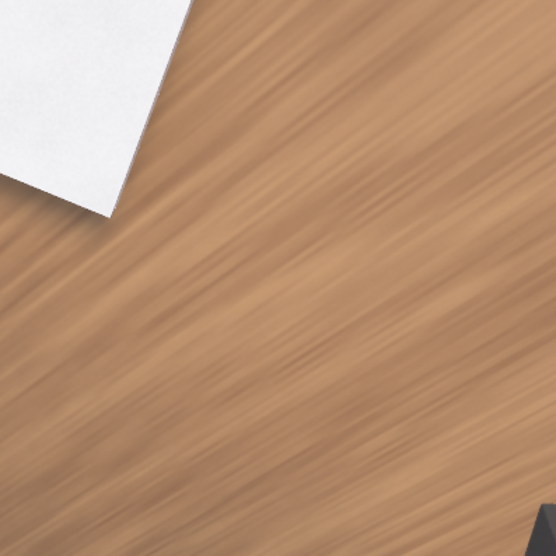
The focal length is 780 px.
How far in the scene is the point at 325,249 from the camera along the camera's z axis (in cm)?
17.8

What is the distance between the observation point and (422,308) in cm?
18.5

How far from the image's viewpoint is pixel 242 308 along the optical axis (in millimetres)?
186

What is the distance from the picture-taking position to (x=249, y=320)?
0.616 ft

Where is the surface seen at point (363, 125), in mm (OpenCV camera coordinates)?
(18, -32, 165)

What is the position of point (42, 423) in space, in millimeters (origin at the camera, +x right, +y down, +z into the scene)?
(-62, 38, 205)

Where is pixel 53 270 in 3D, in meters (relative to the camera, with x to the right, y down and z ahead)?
(-0.053, -0.002, 0.183)

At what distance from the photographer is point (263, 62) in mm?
159

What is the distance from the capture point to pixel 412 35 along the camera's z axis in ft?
0.511

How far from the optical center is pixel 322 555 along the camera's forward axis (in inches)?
8.84

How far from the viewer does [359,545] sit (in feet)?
0.729

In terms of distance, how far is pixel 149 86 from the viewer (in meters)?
0.153
